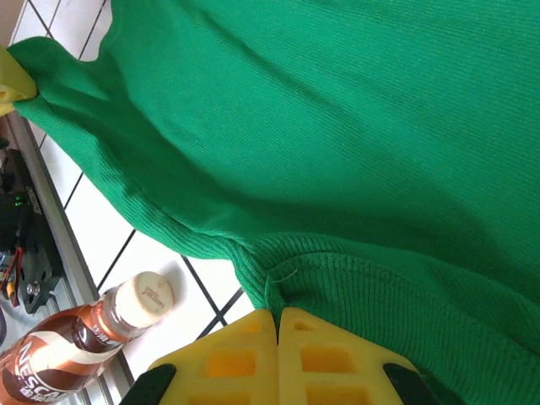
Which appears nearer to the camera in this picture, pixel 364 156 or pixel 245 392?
pixel 245 392

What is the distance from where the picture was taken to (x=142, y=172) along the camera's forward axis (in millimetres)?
205

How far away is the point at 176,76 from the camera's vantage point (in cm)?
23.2

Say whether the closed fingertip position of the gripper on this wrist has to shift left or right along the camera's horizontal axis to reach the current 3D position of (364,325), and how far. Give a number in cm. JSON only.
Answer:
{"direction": "right", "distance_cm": 3.1}

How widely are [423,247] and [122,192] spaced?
15.8 centimetres

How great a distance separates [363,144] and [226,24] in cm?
12.6

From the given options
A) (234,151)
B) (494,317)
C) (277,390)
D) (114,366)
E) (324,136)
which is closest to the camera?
(277,390)

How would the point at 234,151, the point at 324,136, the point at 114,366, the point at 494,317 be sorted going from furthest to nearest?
the point at 114,366 > the point at 234,151 > the point at 324,136 > the point at 494,317

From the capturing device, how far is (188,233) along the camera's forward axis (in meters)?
0.17

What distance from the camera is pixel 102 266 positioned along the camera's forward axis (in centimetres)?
27.6

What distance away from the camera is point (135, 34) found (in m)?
0.26

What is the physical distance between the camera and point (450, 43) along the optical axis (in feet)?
0.44

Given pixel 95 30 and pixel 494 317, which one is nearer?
pixel 494 317

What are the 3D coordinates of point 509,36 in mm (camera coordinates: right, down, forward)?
(89, -63, 123)

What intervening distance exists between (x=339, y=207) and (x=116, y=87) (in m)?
0.21

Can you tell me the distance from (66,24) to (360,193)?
385mm

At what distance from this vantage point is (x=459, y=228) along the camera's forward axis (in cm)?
12.7

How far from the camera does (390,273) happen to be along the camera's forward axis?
116 millimetres

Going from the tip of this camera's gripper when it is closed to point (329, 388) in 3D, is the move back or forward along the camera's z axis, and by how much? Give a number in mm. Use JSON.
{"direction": "back", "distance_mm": 36}

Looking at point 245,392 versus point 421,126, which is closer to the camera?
point 245,392

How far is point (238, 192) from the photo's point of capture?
0.19 meters

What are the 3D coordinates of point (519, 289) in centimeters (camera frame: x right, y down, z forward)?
(8.7, 2.9, 11.4)

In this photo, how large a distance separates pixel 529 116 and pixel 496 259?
2.05 inches

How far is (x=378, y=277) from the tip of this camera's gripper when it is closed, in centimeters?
4.4

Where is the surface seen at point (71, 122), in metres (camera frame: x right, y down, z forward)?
(-0.136, -0.057, 0.226)

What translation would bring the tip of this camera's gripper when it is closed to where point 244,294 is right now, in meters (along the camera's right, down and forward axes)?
(-0.016, 0.015, 0.095)

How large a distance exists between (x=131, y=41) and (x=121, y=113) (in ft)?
0.22
